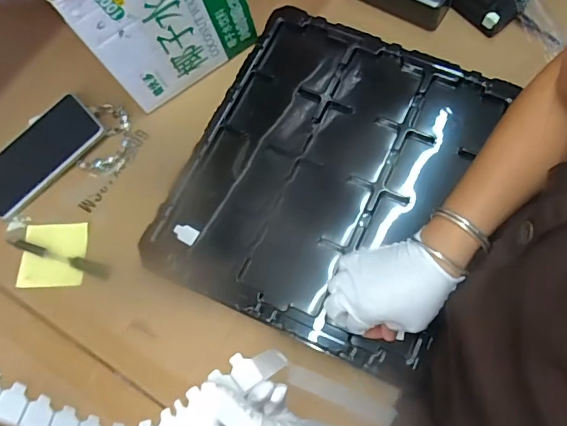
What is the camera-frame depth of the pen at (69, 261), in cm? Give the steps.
Edges: (10, 239), (109, 275)
True span across the line of sight ≈ 12.7 cm
Apparent span = √((109 − 10)² + (275 − 239)²) = 105 px
Focal length ≈ 470 px
Depth = focal length × true span / apparent span = 470 × 12.7 / 105 = 56.8 cm
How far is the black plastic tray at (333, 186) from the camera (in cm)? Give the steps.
Edges: (394, 43), (268, 325)
True span across the line of sight ≈ 36.7 cm
Apparent span = √((394 − 268)² + (325 − 43)²) = 309 px
Depth = focal length × true span / apparent span = 470 × 36.7 / 309 = 55.8 cm
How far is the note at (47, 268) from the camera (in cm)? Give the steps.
Edges: (22, 254), (85, 254)
True span across the line of sight ≈ 7.6 cm
Apparent span = 85 − 22 = 63 px
Depth = focal length × true span / apparent span = 470 × 7.6 / 63 = 56.7 cm
